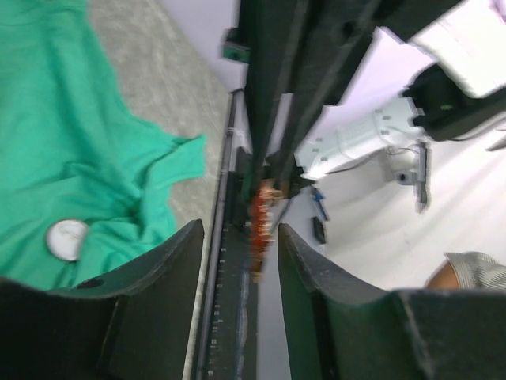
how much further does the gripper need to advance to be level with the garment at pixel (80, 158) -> Roughly 5.8 in.
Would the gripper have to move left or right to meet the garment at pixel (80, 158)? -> Confirmed: left.
